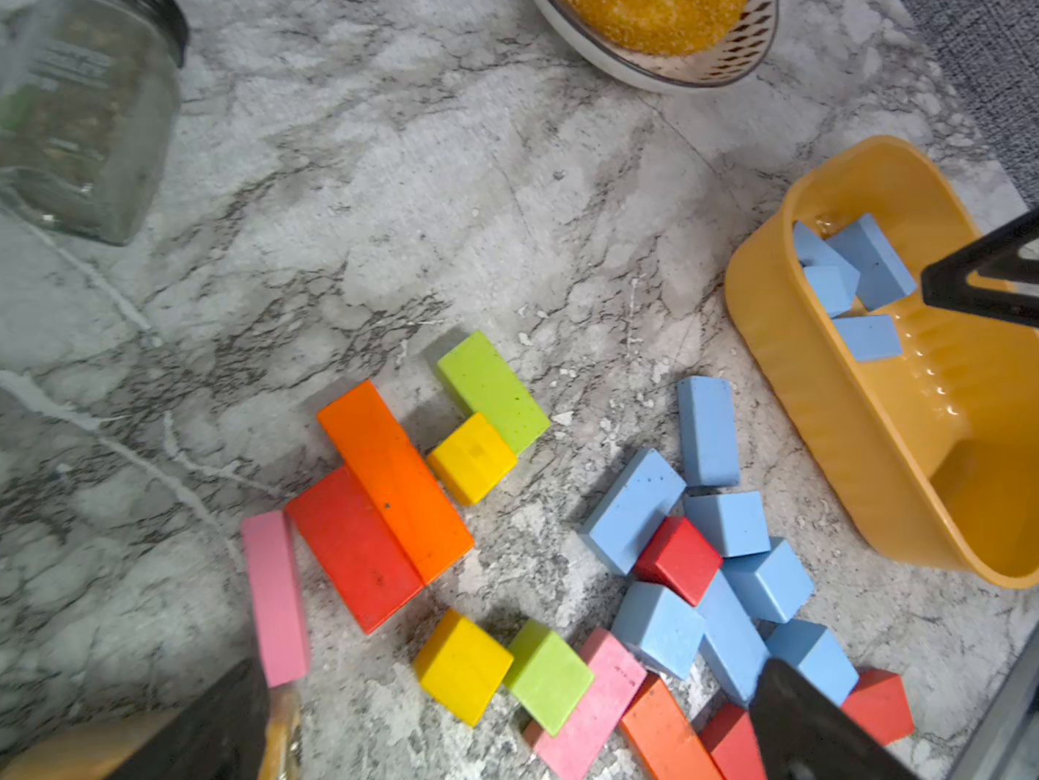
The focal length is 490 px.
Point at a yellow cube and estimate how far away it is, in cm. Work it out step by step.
Pixel: (464, 662)
Edge pixels: (427, 642), (495, 692)
Apparent size = sqrt((495 - 427)**2 + (692 - 642)**2) = 84 px
Actual size ~ 3.3 cm
Depth = focal length * actual size / apparent size = 490 * 3.3 / 84 = 19.2 cm
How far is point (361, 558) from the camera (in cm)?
19.6
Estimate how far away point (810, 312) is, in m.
0.254
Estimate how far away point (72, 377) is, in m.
0.203
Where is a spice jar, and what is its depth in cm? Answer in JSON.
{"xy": [72, 142], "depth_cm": 18.5}
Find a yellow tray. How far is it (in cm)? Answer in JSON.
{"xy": [948, 436], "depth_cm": 35.2}
